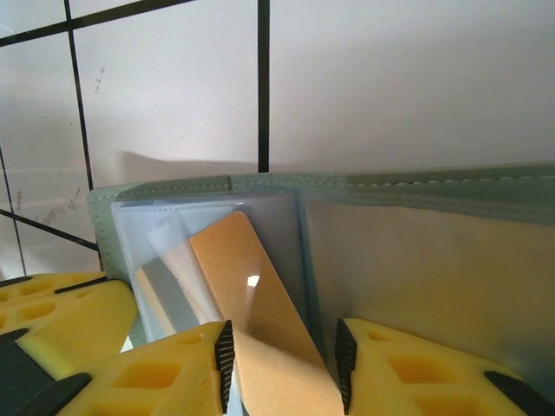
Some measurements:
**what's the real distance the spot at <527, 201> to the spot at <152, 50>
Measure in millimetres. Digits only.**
119

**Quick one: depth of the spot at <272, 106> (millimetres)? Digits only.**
97

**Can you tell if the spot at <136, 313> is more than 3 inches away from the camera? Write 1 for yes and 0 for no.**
1

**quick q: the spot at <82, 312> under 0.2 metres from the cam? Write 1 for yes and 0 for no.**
1

